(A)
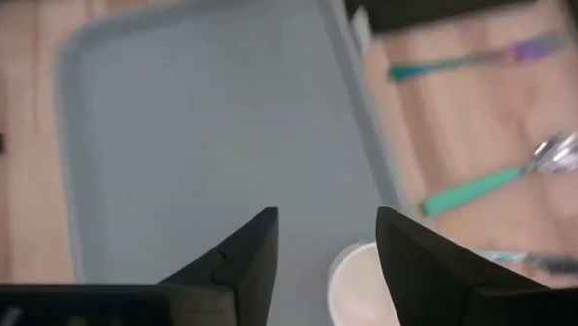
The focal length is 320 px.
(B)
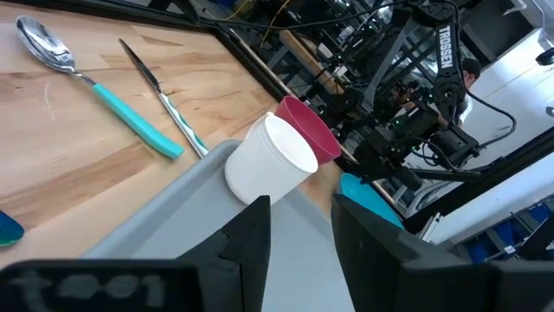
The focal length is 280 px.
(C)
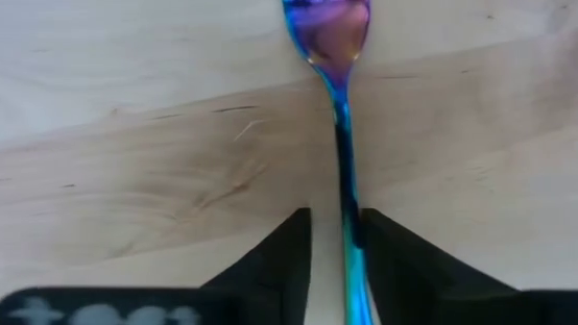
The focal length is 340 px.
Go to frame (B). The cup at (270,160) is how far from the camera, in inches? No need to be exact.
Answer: It's about 12 inches away.
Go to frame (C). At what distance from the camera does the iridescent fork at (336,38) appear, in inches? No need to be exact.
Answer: 4 inches, roughly.
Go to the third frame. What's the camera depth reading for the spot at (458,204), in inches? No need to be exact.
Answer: Approximately 4 inches.
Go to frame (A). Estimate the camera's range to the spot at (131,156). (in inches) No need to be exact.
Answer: 15 inches.
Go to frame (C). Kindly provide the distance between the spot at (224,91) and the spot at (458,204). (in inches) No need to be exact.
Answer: I get 3 inches.
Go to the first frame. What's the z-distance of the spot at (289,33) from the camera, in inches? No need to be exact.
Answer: About 16 inches from the camera.
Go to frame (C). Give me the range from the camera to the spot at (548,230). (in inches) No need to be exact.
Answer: Depth: 4 inches.
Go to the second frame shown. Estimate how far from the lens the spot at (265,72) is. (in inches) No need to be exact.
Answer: The camera is 29 inches from the spot at (265,72).
